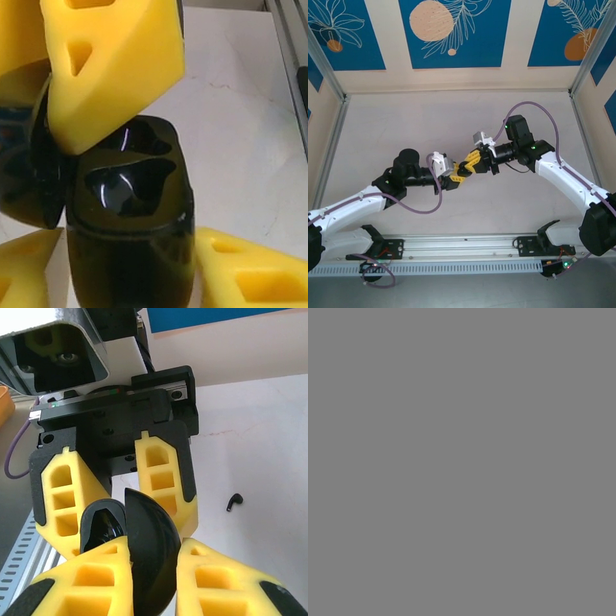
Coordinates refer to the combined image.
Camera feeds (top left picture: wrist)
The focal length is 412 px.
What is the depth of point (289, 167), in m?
0.38
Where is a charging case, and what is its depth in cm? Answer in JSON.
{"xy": [128, 264], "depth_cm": 6.2}
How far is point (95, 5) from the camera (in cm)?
8.1
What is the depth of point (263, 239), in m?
0.33
